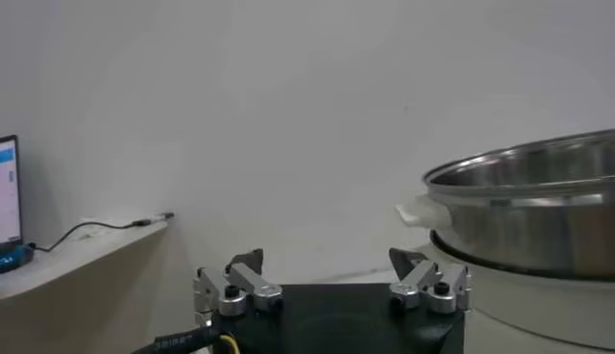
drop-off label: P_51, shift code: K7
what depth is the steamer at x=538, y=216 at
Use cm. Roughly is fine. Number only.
24
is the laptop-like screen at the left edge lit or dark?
Lit
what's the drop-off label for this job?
The drop-off label is P_51.
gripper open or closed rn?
The gripper is open, with its two jaws spread apart.
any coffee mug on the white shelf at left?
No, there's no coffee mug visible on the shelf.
